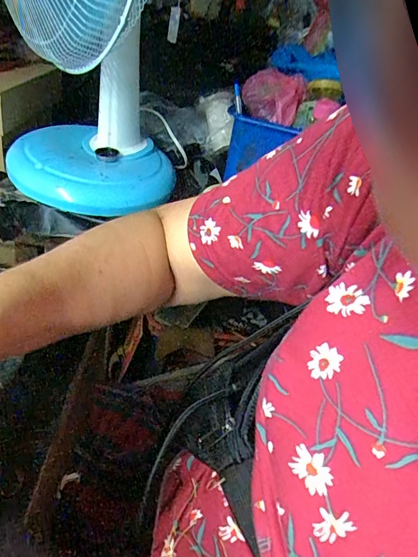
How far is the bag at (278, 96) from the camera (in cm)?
69.1
